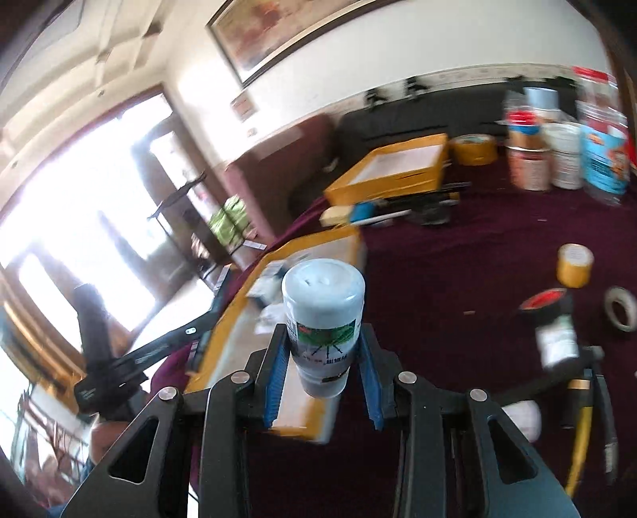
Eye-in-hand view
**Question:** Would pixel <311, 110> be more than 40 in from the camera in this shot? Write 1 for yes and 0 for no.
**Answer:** 1

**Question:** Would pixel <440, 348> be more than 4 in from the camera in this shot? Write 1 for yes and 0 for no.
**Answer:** 1

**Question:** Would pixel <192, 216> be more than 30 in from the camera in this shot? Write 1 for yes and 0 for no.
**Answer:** 1

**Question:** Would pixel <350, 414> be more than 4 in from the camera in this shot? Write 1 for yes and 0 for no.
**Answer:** 1

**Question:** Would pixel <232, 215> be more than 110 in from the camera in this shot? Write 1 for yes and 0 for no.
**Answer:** 0

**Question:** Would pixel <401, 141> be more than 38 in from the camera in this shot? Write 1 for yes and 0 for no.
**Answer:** 1

